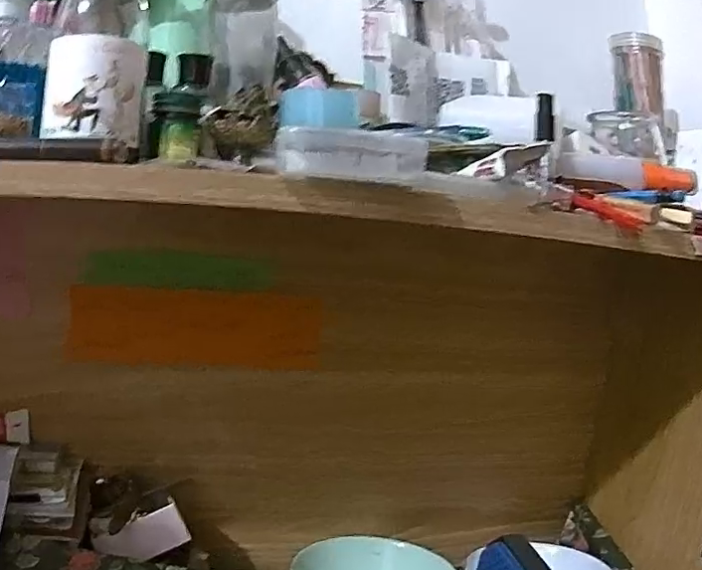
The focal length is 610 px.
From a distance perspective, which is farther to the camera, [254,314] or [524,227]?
[254,314]

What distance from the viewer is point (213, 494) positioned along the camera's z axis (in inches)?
19.39

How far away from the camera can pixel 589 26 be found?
0.570 metres

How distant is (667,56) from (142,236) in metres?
0.571

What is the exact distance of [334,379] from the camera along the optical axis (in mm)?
513

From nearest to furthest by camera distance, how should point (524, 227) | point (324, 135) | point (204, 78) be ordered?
point (324, 135), point (524, 227), point (204, 78)

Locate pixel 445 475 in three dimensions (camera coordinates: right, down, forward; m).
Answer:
(0.095, 0.177, 0.560)

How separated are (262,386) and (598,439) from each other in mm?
364

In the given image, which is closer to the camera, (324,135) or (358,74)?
(324,135)

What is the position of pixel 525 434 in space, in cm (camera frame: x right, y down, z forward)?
(17.8, 14.2, 58.1)

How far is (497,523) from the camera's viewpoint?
587mm

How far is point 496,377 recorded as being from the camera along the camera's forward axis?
56.1cm

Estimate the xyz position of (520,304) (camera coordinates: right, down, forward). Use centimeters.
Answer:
(16.0, 1.5, 55.9)

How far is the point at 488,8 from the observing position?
534mm

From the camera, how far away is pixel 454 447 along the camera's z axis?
558 mm

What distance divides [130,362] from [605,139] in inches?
16.56

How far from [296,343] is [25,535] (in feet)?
0.858

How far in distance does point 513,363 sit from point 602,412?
0.130 metres

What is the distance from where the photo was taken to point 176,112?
0.976ft

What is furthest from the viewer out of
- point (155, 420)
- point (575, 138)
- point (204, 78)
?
point (155, 420)

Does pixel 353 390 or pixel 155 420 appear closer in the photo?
pixel 155 420

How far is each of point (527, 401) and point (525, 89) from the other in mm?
299

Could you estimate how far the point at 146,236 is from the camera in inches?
17.81
